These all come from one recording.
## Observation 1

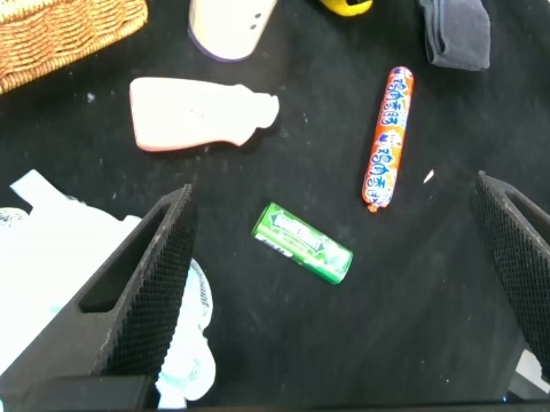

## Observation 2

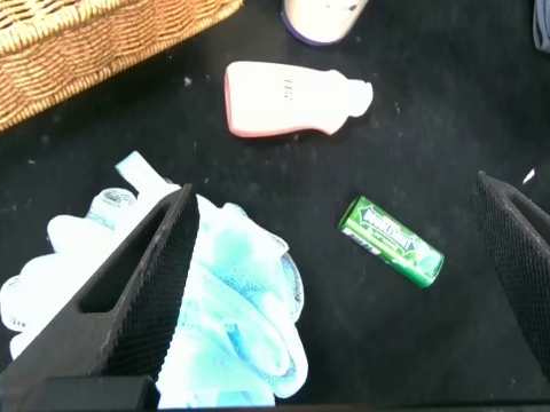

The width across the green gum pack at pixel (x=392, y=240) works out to 30 millimeters.
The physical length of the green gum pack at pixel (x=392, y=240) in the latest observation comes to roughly 84 millimeters.
